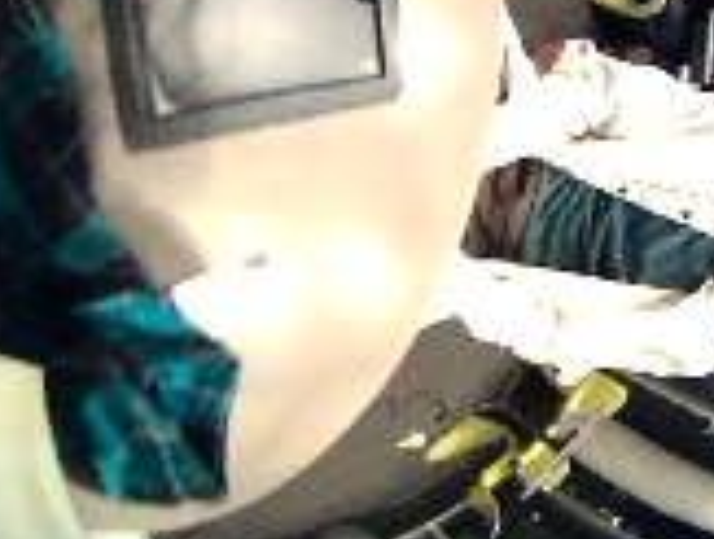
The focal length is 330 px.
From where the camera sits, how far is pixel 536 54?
40.84 inches

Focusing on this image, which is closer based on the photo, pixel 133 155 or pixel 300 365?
pixel 133 155

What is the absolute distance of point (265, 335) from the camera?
200 mm

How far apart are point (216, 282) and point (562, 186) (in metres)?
0.512

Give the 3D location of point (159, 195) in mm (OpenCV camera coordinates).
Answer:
(-86, -25, 133)

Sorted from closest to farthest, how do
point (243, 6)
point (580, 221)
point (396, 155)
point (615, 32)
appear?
1. point (243, 6)
2. point (396, 155)
3. point (580, 221)
4. point (615, 32)

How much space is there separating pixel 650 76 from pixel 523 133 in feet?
0.817

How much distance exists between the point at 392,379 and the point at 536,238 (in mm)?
1324

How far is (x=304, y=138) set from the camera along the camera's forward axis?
0.147 meters

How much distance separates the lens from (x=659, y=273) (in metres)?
0.386

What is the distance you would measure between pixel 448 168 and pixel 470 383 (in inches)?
88.55

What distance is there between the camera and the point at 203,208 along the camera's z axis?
0.145 m

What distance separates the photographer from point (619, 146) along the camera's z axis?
0.363 meters

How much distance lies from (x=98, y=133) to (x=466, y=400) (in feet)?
8.312

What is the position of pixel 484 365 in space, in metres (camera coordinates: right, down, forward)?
(0.781, 0.664, 2.149)

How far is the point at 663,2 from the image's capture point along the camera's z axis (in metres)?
0.801

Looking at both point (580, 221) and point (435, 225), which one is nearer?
point (435, 225)

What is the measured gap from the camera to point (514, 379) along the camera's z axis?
8.554ft

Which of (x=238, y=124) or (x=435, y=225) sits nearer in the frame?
(x=238, y=124)

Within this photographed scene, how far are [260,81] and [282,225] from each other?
0.072 metres

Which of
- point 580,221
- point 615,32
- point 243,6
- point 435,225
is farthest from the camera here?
point 615,32

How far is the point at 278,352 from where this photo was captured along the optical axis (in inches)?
8.35

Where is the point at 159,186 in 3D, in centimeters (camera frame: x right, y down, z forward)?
(-8.6, -2.9, 13.1)
